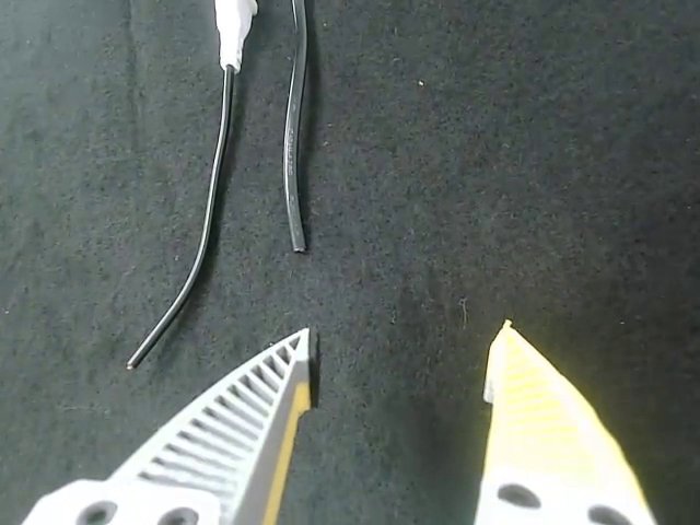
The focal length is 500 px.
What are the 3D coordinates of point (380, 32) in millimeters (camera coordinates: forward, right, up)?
(208, 17, 93)

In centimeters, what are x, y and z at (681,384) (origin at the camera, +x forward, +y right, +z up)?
(14.1, 9.7, -3.6)

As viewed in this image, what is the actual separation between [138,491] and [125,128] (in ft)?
0.627

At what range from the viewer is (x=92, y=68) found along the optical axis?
245 mm

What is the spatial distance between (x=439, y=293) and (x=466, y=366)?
0.99 inches

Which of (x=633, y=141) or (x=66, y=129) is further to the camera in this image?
(x=66, y=129)

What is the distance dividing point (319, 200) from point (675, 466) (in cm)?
13.7

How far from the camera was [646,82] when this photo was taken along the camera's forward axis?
0.172 meters

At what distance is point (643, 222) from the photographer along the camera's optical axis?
0.516 feet

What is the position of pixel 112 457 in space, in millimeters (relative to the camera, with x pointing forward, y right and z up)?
(178, -80, -72)

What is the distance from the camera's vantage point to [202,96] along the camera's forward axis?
22.1 cm

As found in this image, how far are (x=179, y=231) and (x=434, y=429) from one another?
12.3 centimetres

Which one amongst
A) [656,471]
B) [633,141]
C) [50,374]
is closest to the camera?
[656,471]

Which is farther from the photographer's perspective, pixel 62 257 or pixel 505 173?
pixel 62 257

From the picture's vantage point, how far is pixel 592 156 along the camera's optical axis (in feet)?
0.551

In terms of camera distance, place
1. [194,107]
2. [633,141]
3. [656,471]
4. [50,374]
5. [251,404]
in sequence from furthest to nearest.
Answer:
[194,107]
[50,374]
[633,141]
[656,471]
[251,404]

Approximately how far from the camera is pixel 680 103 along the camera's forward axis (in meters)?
0.166

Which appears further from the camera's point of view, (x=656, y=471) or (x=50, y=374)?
(x=50, y=374)

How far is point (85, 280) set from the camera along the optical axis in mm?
205

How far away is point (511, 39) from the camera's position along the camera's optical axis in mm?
191

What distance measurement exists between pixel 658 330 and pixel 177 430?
0.444 ft

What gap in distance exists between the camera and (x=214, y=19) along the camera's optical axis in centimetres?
23.4

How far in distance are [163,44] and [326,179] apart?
0.379 ft
